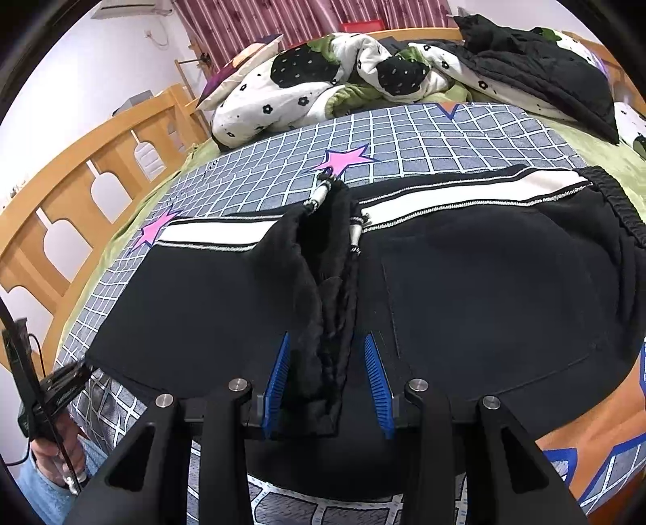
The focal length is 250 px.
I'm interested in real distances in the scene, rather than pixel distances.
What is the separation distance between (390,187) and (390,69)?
431 mm

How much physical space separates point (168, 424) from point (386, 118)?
0.575m

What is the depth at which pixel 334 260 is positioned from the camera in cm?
17.9

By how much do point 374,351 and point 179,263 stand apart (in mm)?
254

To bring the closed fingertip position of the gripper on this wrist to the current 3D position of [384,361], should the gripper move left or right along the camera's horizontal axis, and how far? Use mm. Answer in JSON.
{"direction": "right", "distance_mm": 22}

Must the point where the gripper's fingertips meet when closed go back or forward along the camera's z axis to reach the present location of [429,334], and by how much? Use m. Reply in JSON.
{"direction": "forward", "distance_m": 0.021}

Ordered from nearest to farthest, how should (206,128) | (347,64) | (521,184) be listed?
1. (521,184)
2. (347,64)
3. (206,128)

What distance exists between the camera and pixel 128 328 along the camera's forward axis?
0.208 meters

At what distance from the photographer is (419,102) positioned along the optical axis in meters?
0.503

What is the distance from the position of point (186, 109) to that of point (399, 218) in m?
1.224

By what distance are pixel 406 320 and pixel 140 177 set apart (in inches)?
39.55

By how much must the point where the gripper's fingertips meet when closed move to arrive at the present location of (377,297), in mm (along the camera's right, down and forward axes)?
(35, -20, 49)

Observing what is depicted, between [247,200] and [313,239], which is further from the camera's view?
[247,200]

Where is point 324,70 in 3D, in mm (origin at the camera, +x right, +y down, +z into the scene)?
(-8, -510, 466)

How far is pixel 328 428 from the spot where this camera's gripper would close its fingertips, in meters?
0.048

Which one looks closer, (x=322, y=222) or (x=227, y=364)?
(x=227, y=364)

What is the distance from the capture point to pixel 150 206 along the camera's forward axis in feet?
2.115

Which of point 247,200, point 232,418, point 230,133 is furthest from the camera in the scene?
point 230,133

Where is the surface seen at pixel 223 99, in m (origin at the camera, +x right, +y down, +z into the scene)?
(-0.323, -0.542, 0.576)

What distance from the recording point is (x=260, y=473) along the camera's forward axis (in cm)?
11.0

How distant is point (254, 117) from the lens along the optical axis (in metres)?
0.538

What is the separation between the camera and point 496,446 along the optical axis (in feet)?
0.149

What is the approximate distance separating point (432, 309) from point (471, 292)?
0.033 meters

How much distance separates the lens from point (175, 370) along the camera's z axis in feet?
0.548

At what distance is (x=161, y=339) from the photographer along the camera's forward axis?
0.624 feet

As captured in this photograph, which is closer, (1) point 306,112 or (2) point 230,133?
(1) point 306,112

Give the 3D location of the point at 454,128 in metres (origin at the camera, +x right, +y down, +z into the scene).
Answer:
(0.235, -0.271, 0.360)
